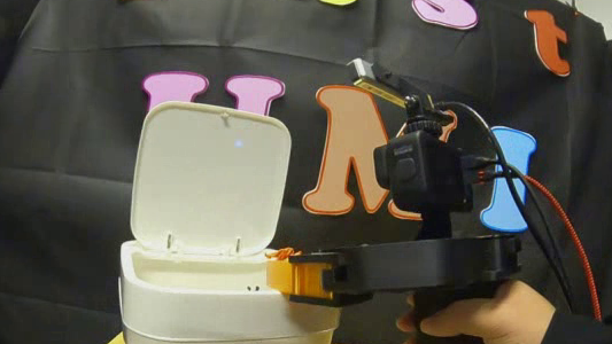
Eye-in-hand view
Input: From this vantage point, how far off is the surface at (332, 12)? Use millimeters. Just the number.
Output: 811
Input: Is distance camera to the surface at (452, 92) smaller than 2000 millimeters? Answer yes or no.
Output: yes
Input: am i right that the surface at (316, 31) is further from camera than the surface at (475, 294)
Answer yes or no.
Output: yes
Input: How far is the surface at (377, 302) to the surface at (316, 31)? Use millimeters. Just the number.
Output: 718
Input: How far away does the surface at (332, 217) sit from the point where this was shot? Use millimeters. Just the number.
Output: 753
